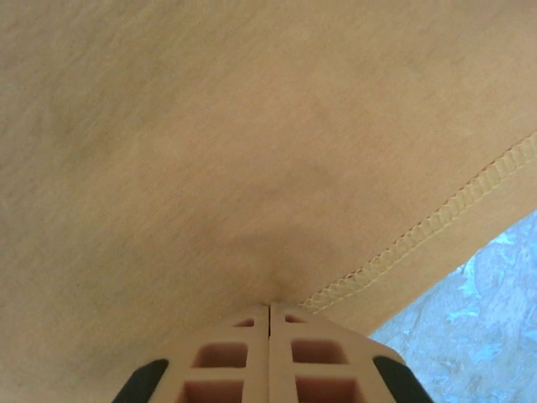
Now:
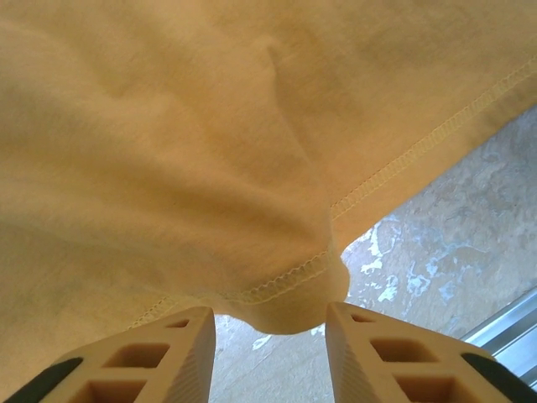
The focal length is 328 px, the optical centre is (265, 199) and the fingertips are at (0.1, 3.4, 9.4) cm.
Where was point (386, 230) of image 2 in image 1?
[490, 258]
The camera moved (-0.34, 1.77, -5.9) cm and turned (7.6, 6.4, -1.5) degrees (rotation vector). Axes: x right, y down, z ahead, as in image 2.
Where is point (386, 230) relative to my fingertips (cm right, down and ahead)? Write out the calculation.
Same point in image 1: (490, 258)
Lens distortion: small
Without the rotation = (490, 258) rotated by (-7.6, -6.4, 1.5) degrees = (444, 304)
Shift in y = 304 - 230 = 74 px
Pixels from centre = 304 - 199 = 105 px
Depth = (focal length × move down - pixels from centre × move ahead) / shift = (328 × 1.77 - 105 × (-5.9)) / 74 = (580.56 - (-619.5)) / 74 = 1200.06 / 74 = 16.2 cm
Right of the camera = (x - centre x) × depth / focal length = (386 - 265) × 16.2 / 328 = 6.0 cm
Down from the camera = (y - centre y) × depth / focal length = (230 - 199) × 16.2 / 328 = 1.5 cm
Offset = (right, down, depth) - fingertips = (6.0, 1.5, 16.2) - (0.1, 3.4, 9.4) = (5.9, -1.9, 6.8) cm
Between the fingers? no
